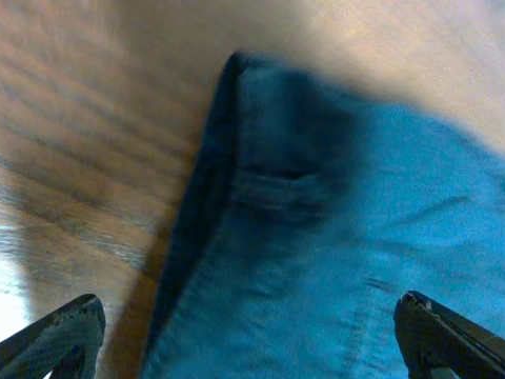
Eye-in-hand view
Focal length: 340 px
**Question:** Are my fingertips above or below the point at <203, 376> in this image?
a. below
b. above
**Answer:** b

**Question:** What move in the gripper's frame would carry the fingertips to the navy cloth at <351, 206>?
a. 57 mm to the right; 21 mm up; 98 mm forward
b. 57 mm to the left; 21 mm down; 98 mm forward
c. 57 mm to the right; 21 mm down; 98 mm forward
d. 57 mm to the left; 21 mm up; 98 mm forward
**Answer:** c

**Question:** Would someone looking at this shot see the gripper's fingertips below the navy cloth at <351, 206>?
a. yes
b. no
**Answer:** a

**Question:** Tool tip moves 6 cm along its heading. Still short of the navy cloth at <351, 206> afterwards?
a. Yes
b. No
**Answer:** a

